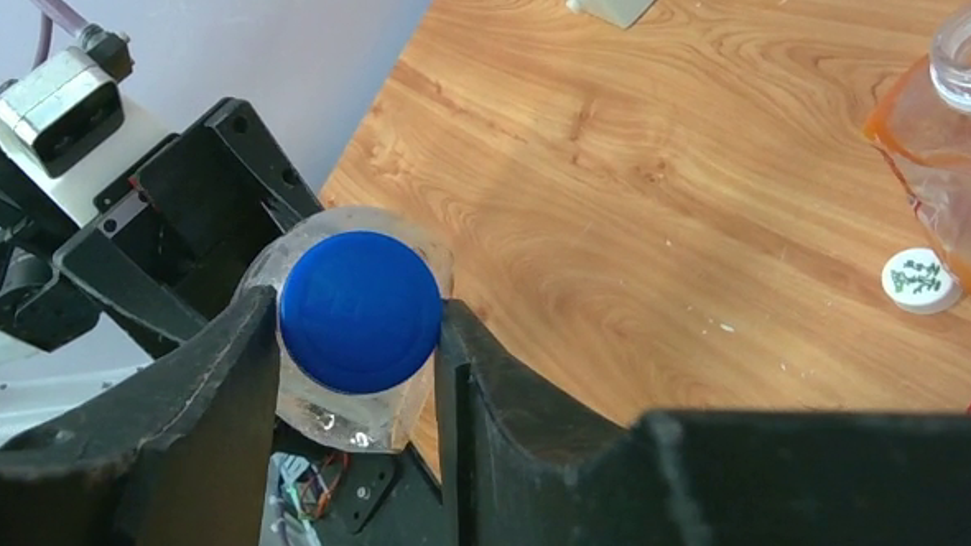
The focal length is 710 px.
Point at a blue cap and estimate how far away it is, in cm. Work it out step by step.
Location: (361, 296)
Endpoints: (278, 313), (441, 313)
Size in pixels = 441 - 278 = 163 px
True size ≈ 3.0 cm
Depth = focal length * true size / size in pixels = 710 * 3.0 / 163 = 13.1 cm
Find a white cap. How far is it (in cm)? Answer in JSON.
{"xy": [919, 285], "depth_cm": 32.6}
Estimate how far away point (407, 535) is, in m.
0.53
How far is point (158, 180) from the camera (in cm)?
30.7
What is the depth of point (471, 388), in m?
0.09
